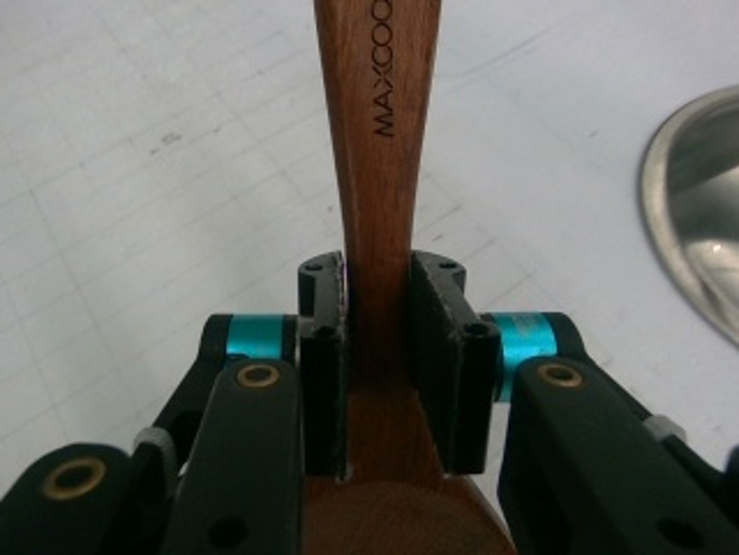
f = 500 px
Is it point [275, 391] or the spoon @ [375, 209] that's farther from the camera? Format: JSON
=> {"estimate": "spoon @ [375, 209]"}
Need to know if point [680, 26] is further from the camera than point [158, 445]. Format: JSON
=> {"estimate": true}
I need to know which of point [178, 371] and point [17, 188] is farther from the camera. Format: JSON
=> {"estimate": "point [17, 188]"}
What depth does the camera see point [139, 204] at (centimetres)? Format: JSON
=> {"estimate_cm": 20.3}
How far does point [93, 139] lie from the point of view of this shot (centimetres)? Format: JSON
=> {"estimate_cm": 22.0}
